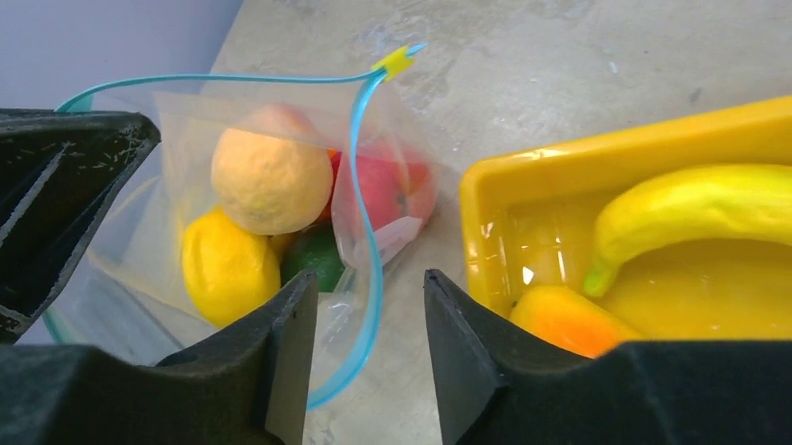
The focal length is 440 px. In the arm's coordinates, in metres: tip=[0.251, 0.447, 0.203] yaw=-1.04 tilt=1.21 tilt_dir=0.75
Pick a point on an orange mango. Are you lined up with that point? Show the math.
Orange mango: at (554, 314)
Where the gripper would land if lowered vertically: (503, 325)
Offset right in the image ≈ 0.040 m
Offset up in the image ≈ 0.002 m
Image right, in the arm's axes = (cos(yaw), sin(yaw)) = (cos(-1.04), sin(-1.04)) = (0.506, -0.862)
Image up, in the arm's axes = (-sin(yaw), cos(yaw)) = (0.862, 0.506)
Move = offset right × image right + offset up × image up = 0.040 × (0.506, -0.862) + 0.002 × (0.862, 0.506) = (0.022, -0.033) m
New position = tip + move = (0.251, 0.447) + (0.022, -0.033) = (0.273, 0.414) m
Length of the move = √(0.022² + (-0.033)²) = 0.040 m
Lined up (within 0.02 m)? 0.040 ≥ 0.02, so no
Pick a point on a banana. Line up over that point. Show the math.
Banana: at (719, 200)
Where the gripper would land if lowered vertically: (503, 325)
Offset right in the image ≈ 0.121 m
Offset up in the image ≈ 0.045 m
Image right, in the arm's axes = (cos(yaw), sin(yaw)) = (cos(-1.04), sin(-1.04)) = (0.506, -0.862)
Image up, in the arm's axes = (-sin(yaw), cos(yaw)) = (0.862, 0.506)
Move = offset right × image right + offset up × image up = 0.121 × (0.506, -0.862) + 0.045 × (0.862, 0.506) = (0.100, -0.082) m
New position = tip + move = (0.251, 0.447) + (0.100, -0.082) = (0.351, 0.365) m
Length of the move = √(0.100² + (-0.082)²) = 0.129 m
Lined up to begin with (within 0.02 m)? 0.129 ≥ 0.02, so no
